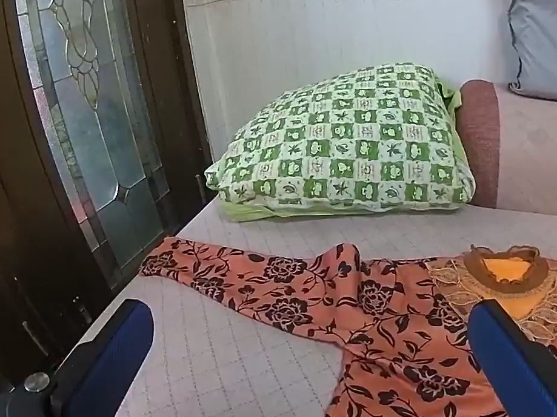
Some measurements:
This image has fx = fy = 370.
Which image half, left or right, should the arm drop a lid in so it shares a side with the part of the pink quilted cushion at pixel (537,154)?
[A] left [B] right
B
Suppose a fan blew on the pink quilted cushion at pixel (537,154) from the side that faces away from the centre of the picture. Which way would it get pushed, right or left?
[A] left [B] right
A
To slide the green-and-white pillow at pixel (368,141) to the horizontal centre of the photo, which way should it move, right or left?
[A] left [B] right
A
